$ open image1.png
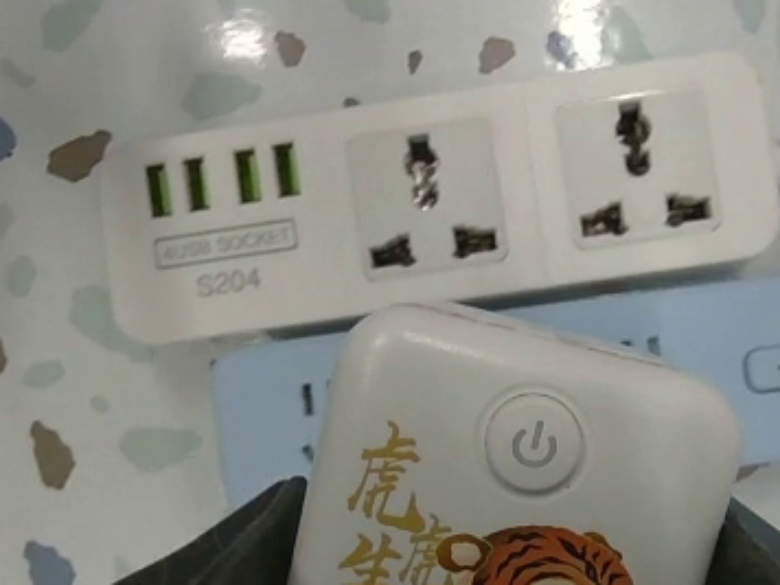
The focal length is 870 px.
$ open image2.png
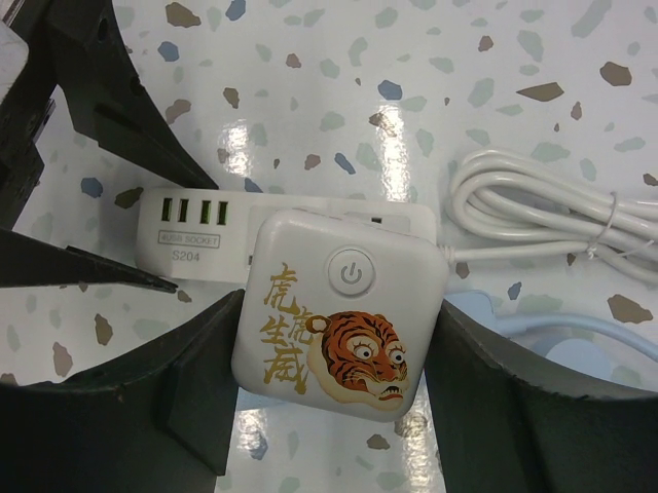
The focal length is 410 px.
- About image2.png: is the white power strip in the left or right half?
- Left.
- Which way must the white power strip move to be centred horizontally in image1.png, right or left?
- Left.
